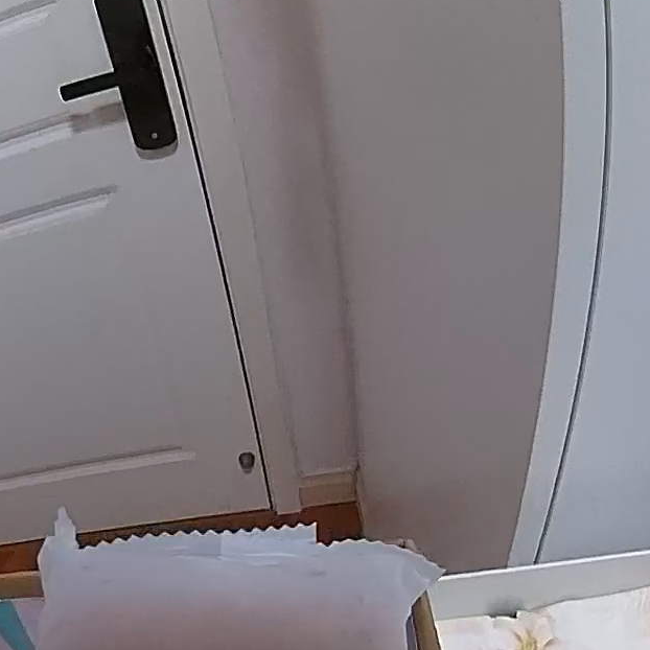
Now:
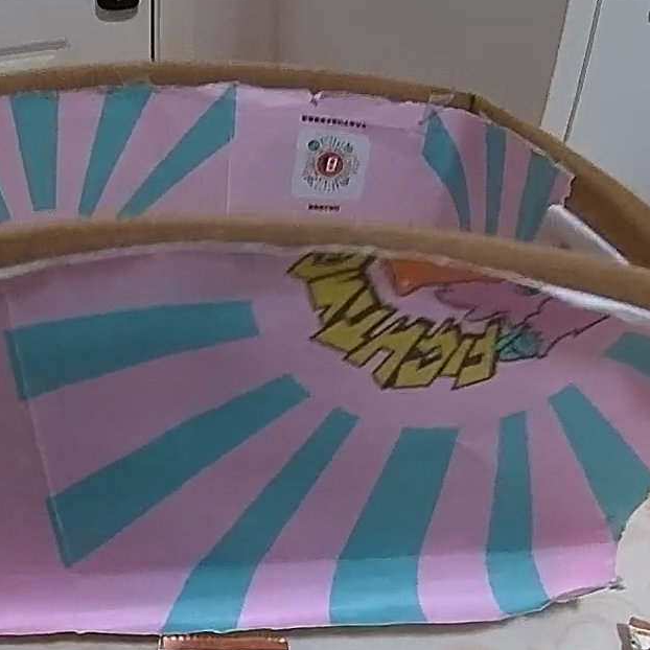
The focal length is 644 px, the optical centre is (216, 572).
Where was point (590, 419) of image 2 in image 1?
out of view
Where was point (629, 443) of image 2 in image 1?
out of view
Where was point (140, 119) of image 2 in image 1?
hidden
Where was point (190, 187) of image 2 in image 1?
out of view
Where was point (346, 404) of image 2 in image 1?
out of view
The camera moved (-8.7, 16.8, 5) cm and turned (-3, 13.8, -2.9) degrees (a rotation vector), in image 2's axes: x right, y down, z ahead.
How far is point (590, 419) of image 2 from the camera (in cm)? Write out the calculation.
In image 1: out of view, so can't triangulate
Depth by eye ≈ 11.4 cm
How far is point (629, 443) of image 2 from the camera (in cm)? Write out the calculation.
In image 1: out of view, so can't triangulate
Depth by eye ≈ 12.1 cm
